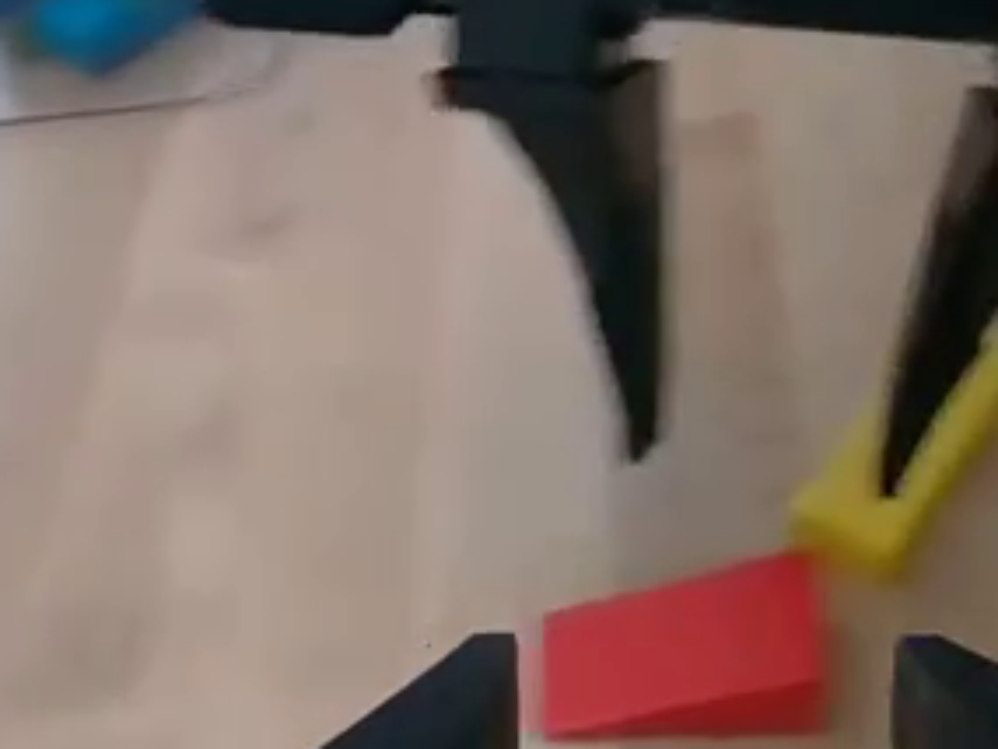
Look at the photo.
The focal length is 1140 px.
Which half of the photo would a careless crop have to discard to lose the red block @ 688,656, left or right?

Right

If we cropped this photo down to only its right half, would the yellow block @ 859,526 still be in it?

Yes

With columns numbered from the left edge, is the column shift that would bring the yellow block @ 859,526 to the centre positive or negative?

Negative

